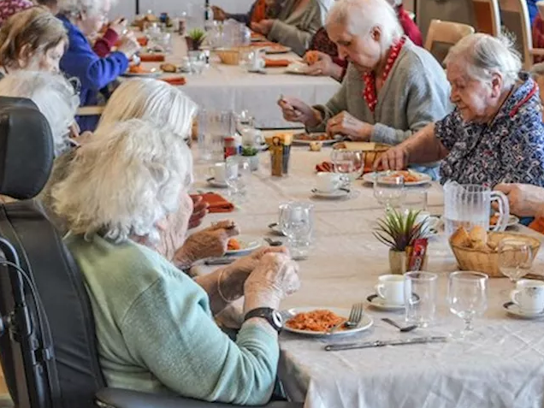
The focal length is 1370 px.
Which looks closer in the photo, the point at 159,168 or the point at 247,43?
the point at 159,168

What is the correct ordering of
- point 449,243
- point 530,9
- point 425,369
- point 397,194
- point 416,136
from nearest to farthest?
point 425,369
point 449,243
point 397,194
point 416,136
point 530,9

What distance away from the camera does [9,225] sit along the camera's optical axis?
205 cm

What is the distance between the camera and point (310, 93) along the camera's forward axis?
5.67 meters

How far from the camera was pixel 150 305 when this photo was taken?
6.98 feet

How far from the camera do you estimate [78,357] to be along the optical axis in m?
2.09

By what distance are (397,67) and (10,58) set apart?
128 cm

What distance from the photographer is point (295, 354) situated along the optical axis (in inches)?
88.8

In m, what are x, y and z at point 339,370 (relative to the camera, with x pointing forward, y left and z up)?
(2.18, -0.11, -0.26)

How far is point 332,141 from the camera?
449 centimetres

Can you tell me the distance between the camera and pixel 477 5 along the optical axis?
29.2 ft

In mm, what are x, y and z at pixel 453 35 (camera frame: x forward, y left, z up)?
(5713, -756, 701)

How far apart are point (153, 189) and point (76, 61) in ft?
10.9

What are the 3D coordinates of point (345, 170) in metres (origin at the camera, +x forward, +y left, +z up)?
(3.83, -0.20, 0.09)

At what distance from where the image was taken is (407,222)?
9.13 feet

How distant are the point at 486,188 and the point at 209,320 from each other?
3.07 ft

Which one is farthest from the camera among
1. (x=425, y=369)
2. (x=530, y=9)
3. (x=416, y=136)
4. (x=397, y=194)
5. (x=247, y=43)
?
(x=530, y=9)

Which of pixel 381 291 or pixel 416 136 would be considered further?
pixel 416 136

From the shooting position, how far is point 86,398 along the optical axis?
6.89 feet

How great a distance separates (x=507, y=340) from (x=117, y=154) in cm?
72

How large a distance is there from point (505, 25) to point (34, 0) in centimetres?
360

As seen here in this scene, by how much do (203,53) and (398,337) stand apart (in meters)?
4.22

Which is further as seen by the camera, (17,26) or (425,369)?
(17,26)
